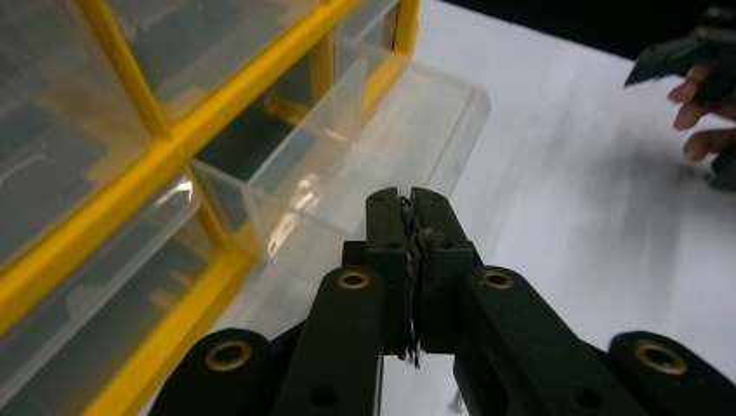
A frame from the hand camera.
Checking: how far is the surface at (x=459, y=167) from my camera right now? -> 7.0 inches
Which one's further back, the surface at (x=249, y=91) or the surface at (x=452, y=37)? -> the surface at (x=452, y=37)
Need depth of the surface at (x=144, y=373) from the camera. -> 7.4 inches
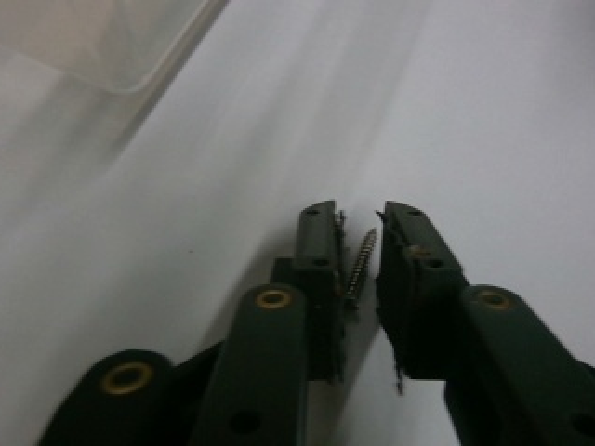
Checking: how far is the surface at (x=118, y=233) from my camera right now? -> 4.3 inches
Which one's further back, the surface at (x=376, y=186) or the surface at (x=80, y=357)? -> the surface at (x=376, y=186)
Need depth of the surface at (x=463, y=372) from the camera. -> 2.6 inches
